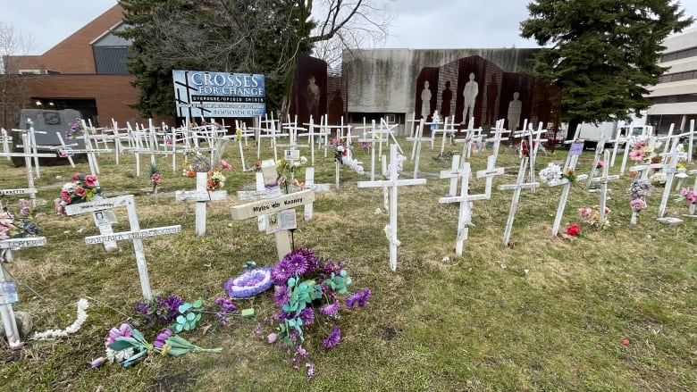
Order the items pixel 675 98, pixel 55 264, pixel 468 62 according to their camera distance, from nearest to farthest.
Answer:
pixel 55 264
pixel 468 62
pixel 675 98

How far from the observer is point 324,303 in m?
2.66

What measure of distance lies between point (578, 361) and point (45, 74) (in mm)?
31939

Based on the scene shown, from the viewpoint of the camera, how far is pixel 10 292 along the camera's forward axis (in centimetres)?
223

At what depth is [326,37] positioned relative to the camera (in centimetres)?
1717

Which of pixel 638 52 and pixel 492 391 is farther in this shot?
pixel 638 52

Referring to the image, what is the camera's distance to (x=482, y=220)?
17.6 ft

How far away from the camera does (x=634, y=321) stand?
284cm

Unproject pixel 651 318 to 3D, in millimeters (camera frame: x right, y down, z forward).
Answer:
(2643, 1067, 2879)

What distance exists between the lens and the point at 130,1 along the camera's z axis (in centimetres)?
1655

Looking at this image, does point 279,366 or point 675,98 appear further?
point 675,98

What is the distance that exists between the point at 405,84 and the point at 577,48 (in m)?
8.66

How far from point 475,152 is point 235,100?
9656 millimetres

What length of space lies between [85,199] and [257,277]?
174 cm

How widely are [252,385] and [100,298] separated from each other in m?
1.85

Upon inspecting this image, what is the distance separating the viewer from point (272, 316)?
280cm

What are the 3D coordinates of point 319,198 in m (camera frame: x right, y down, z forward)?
(-0.55, 0.05, 6.27)

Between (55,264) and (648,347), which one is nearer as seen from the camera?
(648,347)

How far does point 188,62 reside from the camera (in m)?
16.5

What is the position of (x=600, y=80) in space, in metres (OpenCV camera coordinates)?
(11.88, -5.45, 15.61)

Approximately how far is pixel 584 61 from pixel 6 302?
64.9 ft

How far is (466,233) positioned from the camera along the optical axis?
3930mm

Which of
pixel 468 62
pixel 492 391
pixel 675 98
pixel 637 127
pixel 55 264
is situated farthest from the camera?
pixel 675 98
